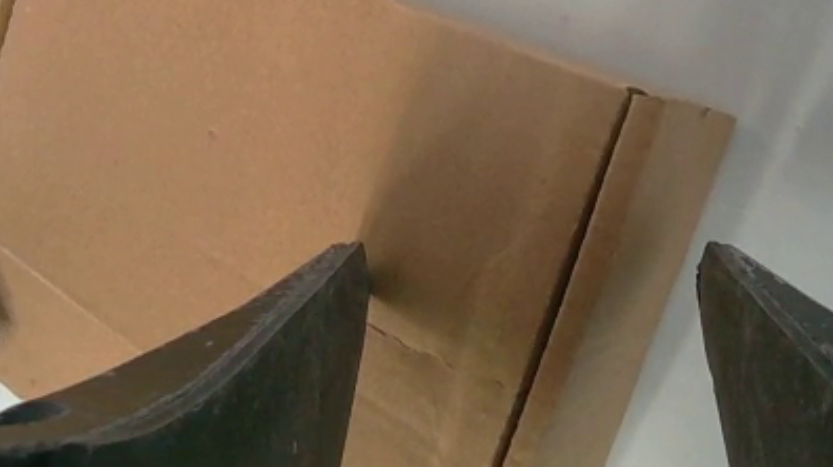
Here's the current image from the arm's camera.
Relative to the gripper, the box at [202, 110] is on the left.
Ignoring sideways offset, the box is ahead of the fingertips along the gripper's axis by 4.3 centimeters.
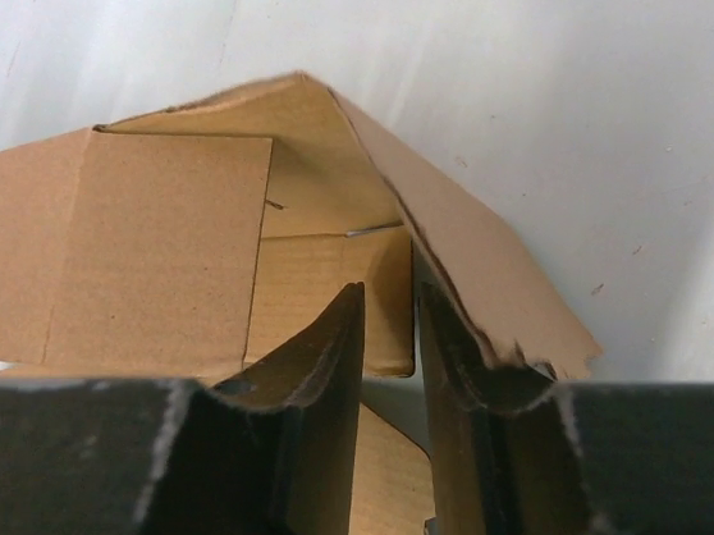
Relative to the gripper, the paper box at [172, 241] is on the left.
